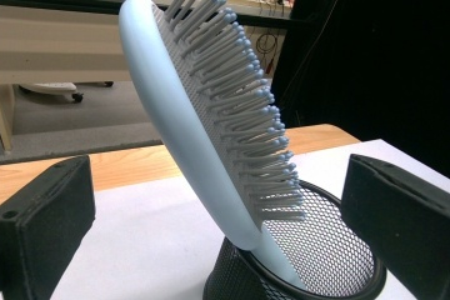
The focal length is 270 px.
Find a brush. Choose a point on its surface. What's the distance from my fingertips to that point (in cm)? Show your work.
Where the fingertips would meet: pixel (211, 167), depth ≈ 11.4 cm
Brush: pixel (201, 85), depth ≈ 9.1 cm
Ahead = object depth − fingertip depth = 9.1 − 11.4 = -2.3 cm
Right of the fingertips ≈ -0.5 cm
Down from the fingertips ≈ -2.9 cm
Straight-line distance = √(ahead² + right² + down²) = √((-2.3)² + (-0.5)² + (-2.9)²) = 3.7 cm
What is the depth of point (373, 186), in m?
0.081
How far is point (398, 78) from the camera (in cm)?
113.7
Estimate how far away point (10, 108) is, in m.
1.433
